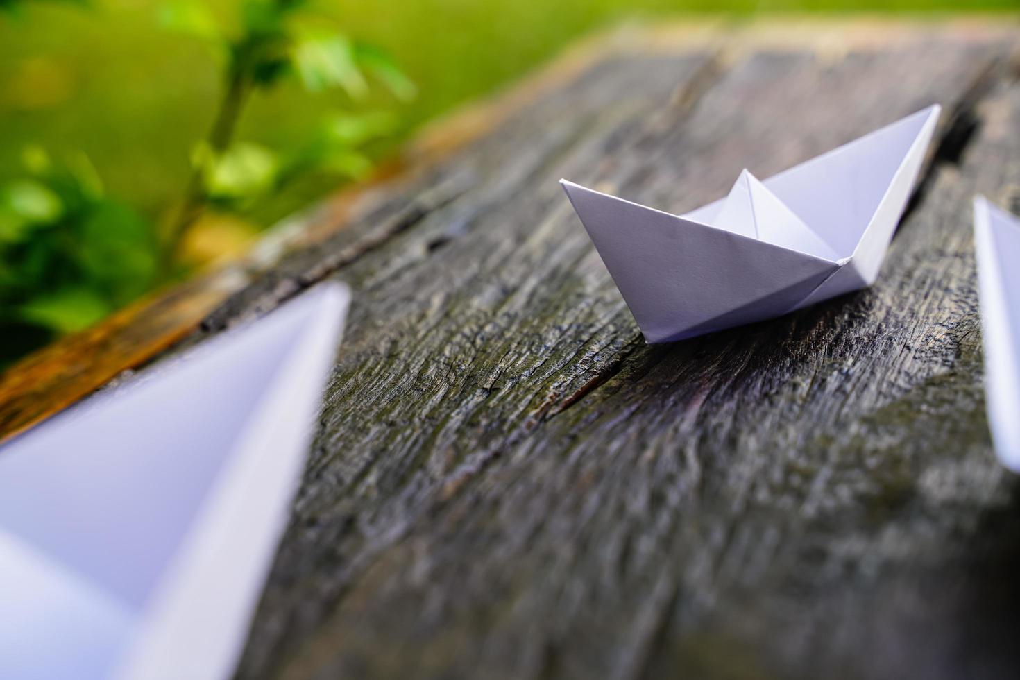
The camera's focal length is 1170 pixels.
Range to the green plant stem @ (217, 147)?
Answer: It's roughly 64.3cm from the lens.
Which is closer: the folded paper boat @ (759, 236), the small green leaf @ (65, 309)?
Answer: Going with the folded paper boat.
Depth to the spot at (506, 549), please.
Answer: It's roughly 30.1cm from the lens.
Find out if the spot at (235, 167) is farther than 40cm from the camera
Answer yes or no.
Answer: Yes.
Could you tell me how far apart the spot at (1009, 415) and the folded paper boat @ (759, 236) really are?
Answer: Straight line: 9.3cm.
